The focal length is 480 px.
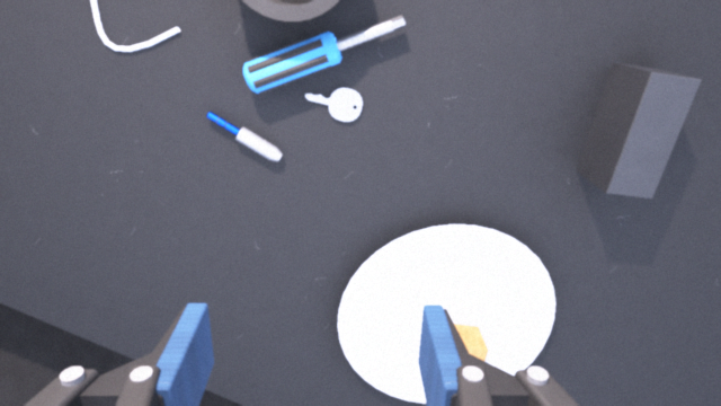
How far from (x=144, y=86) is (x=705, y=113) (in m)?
0.49

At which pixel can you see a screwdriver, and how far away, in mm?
[308,56], 372 mm

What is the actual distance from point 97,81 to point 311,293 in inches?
10.73

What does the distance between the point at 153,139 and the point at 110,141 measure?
0.04 meters

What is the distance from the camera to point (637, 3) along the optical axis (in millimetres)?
390

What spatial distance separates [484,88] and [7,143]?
0.42 metres

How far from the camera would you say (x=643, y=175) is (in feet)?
1.28

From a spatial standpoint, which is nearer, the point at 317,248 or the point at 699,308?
the point at 317,248

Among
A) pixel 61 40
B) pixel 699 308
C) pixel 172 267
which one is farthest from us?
pixel 699 308

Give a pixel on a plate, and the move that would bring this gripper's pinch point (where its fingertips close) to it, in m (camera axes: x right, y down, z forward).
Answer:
(455, 279), offset (0.109, 0.039, 0.346)

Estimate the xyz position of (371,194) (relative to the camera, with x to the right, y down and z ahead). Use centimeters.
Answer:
(1.0, -0.8, 44.9)

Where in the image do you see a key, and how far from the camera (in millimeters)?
(340, 103), 409 millimeters

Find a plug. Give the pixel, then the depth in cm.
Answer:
(248,139), 41.0 cm

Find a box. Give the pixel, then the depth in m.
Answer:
[635,129], 0.374 m

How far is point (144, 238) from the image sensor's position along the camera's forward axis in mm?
458

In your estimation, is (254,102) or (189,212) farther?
(189,212)

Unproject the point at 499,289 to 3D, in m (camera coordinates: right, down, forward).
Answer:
(0.143, 0.089, 0.493)

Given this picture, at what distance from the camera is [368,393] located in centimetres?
54.8

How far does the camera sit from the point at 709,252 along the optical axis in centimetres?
49.0

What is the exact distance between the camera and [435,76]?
1.336 ft

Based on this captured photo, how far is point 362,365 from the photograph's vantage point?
0.51 meters

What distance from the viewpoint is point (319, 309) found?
499mm
